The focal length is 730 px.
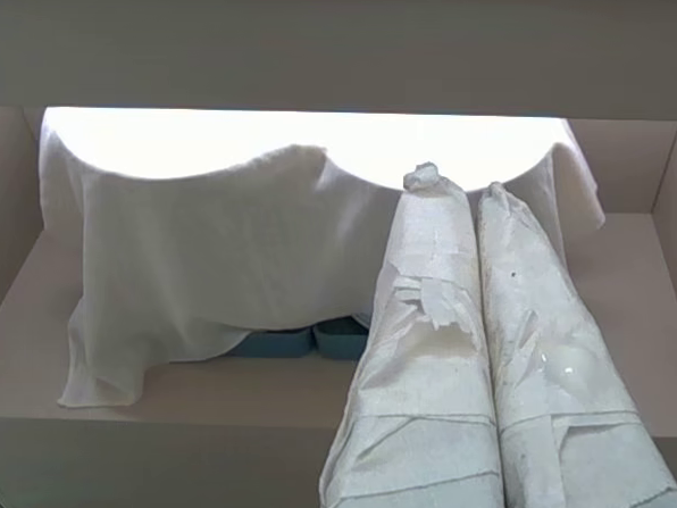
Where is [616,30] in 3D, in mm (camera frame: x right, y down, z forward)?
(163, -131, 419)

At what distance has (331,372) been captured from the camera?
0.813 meters

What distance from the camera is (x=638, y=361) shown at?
801 mm

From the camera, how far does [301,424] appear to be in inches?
30.56

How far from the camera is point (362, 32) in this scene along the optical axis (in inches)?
17.20

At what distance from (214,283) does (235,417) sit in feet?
0.487

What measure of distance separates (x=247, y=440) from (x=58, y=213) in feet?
1.031

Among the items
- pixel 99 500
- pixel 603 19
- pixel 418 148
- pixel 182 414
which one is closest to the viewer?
pixel 603 19

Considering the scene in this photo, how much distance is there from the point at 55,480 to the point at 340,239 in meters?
0.483

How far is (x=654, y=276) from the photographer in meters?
0.887

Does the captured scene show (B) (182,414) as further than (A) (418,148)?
Yes

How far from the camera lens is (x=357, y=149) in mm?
675

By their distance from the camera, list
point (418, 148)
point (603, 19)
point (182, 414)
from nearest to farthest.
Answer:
point (603, 19) → point (418, 148) → point (182, 414)

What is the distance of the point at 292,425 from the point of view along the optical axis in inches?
30.59

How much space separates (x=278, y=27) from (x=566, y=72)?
0.577 feet

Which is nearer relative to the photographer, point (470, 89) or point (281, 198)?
point (470, 89)

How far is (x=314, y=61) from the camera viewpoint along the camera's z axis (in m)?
0.456

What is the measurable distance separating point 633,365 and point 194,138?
52.8 cm

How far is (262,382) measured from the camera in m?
0.811

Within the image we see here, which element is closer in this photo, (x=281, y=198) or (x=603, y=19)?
(x=603, y=19)

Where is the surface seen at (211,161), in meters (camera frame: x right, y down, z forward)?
(-0.114, -0.084, 0.692)

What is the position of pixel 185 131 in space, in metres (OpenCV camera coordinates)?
(-0.143, -0.116, 0.718)

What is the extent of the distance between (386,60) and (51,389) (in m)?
0.570
